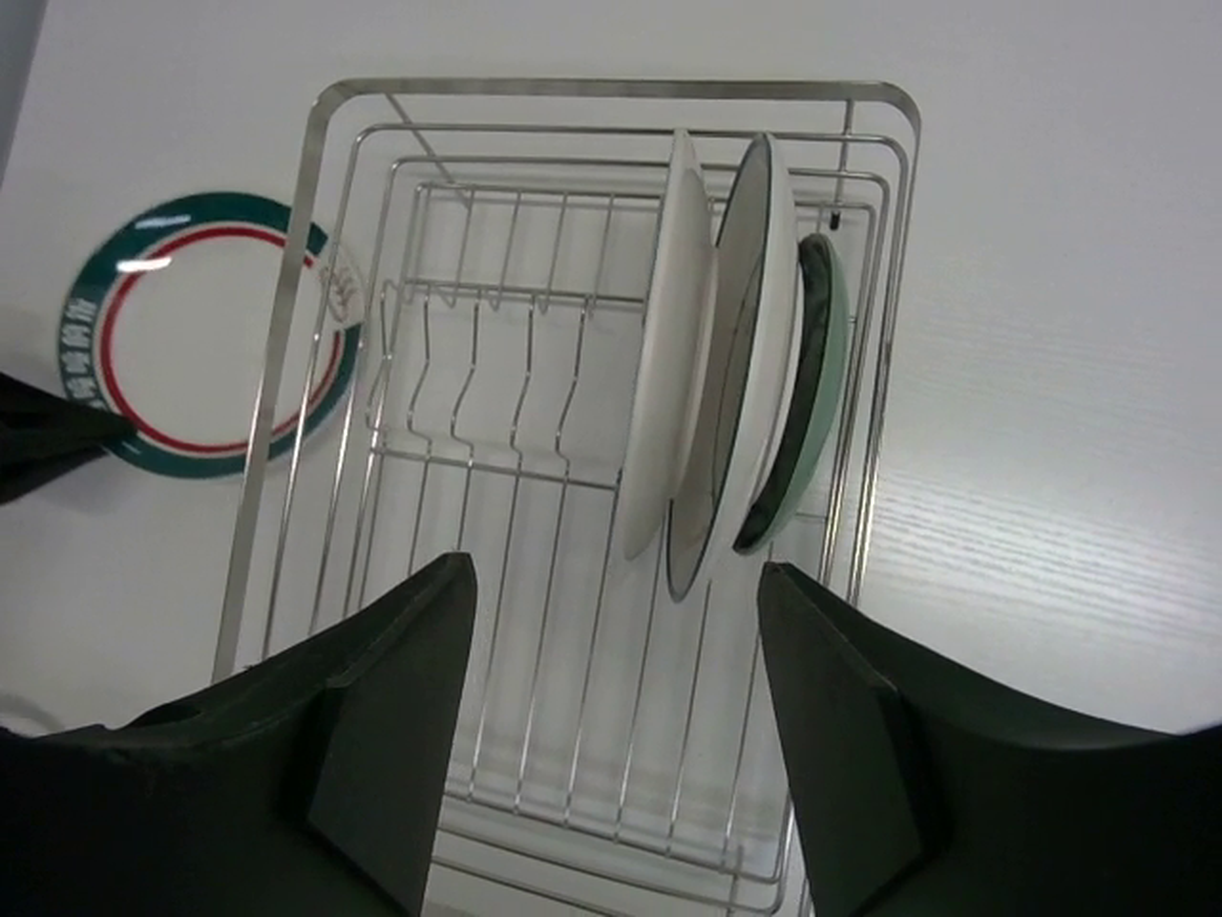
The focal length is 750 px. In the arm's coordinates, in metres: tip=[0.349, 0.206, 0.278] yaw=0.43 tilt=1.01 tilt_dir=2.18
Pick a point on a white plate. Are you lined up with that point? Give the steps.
White plate: at (669, 377)
Where the gripper would land if it went straight down: (711, 570)
Offset right in the image: about -0.009 m
Offset up in the image: about 0.065 m
Image right, in the arm's axes = (cos(yaw), sin(yaw)) = (cos(0.43), sin(0.43)) = (0.909, 0.417)
Image up, in the arm's axes = (-sin(yaw), cos(yaw)) = (-0.417, 0.909)
Move = offset right * image right + offset up * image up = -0.009 * (0.909, 0.417) + 0.065 * (-0.417, 0.909) = (-0.035, 0.055) m
New position = tip + move = (0.349, 0.206) + (-0.035, 0.055) = (0.314, 0.261) m
Distance to move = sqrt((-0.035)^2 + 0.055^2) = 0.065 m
Lined up (within 0.02 m)? 0.065 >= 0.02, so no
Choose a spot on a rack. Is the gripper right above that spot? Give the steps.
Rack: at (617, 772)
Where the gripper would land if it went straight down: (711, 570)
Offset right in the image: about -0.082 m
Offset up in the image: about -0.118 m
Image right, in the arm's axes = (cos(yaw), sin(yaw)) = (cos(0.43), sin(0.43)) = (0.909, 0.417)
Image up, in the arm's axes = (-sin(yaw), cos(yaw)) = (-0.417, 0.909)
Move = offset right * image right + offset up * image up = -0.082 * (0.909, 0.417) + (-0.118) * (-0.417, 0.909) = (-0.025, -0.141) m
New position = tip + move = (0.349, 0.206) + (-0.025, -0.141) = (0.324, 0.065) m
Distance to move = sqrt((-0.025)^2 + (-0.141)^2) = 0.143 m
Lined up (within 0.02 m)? 0.143 >= 0.02, so no
